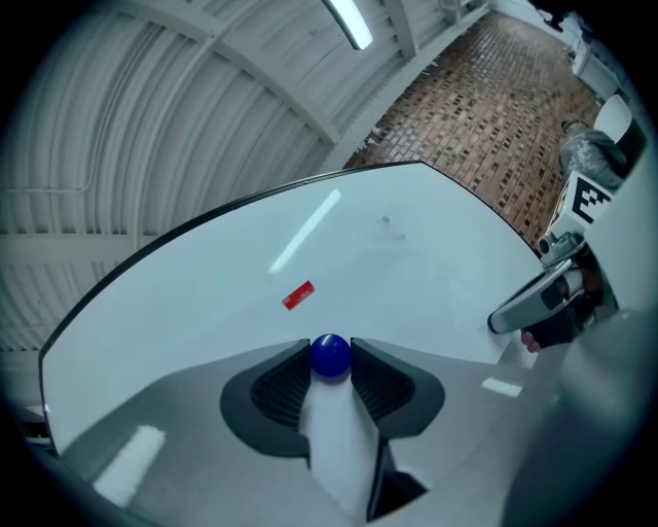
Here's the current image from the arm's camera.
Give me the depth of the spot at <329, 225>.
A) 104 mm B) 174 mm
B)
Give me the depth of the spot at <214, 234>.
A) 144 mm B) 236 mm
A)
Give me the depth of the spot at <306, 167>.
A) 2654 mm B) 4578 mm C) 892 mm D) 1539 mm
D)
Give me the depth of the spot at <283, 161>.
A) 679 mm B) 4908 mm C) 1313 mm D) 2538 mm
C)
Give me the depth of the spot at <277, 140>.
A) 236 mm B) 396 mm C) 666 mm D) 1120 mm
D)
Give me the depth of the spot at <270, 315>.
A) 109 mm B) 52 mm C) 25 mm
A)
